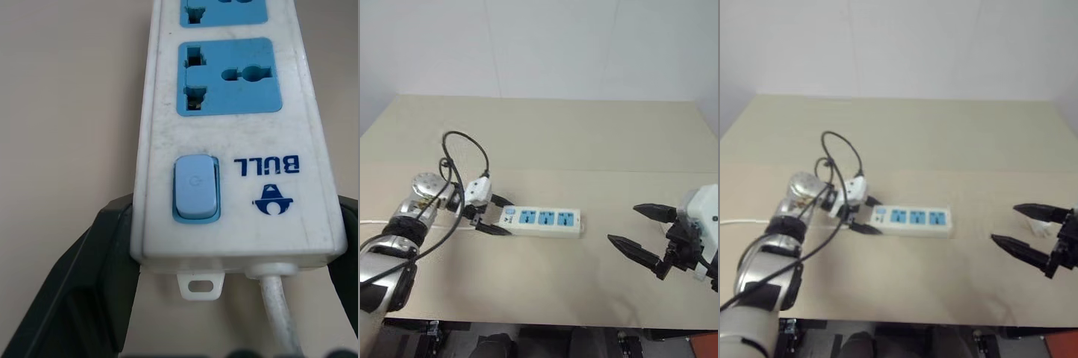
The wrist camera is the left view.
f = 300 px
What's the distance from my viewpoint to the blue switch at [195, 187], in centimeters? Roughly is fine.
Approximately 8 centimeters.
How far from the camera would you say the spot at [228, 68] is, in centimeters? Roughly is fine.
Approximately 10 centimeters.
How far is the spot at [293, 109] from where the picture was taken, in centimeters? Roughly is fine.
Approximately 9 centimeters.
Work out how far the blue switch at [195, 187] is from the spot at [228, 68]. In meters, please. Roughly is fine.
Approximately 0.05 meters.
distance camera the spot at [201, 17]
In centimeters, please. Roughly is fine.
Approximately 12 centimeters.
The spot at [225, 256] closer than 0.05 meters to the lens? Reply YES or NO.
NO.
